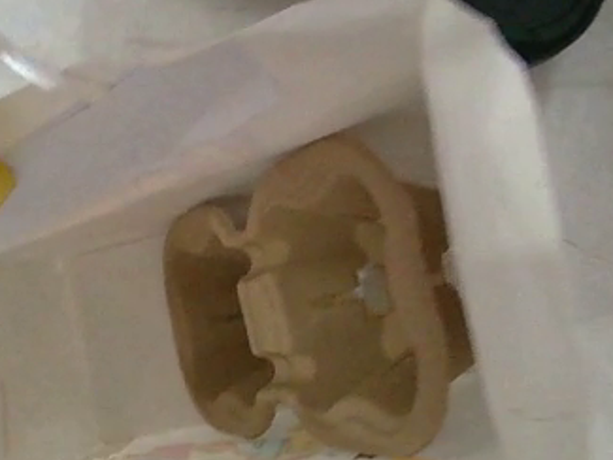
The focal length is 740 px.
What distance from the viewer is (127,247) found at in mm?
417

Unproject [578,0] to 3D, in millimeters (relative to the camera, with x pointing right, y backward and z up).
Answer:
(120, -339, 102)

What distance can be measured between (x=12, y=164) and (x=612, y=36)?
0.334 metres

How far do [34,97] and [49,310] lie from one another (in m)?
0.289

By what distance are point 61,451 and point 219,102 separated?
30.7 cm

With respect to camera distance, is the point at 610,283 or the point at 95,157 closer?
the point at 95,157

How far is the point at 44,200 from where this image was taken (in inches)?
7.20

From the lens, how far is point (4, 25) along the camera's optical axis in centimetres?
43.9

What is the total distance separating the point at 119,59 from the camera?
0.428m

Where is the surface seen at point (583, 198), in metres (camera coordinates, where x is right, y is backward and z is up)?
(0.141, -0.394, 0.016)

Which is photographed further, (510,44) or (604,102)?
(604,102)

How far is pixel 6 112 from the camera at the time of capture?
15.9 centimetres

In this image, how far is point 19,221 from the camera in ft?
0.611

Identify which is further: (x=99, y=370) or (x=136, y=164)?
(x=99, y=370)

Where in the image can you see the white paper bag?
(481,176)

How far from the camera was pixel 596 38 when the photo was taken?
1.307ft

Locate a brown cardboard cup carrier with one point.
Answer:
(314,289)

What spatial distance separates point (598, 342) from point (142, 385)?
24.2 cm

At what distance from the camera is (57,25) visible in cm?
43.5
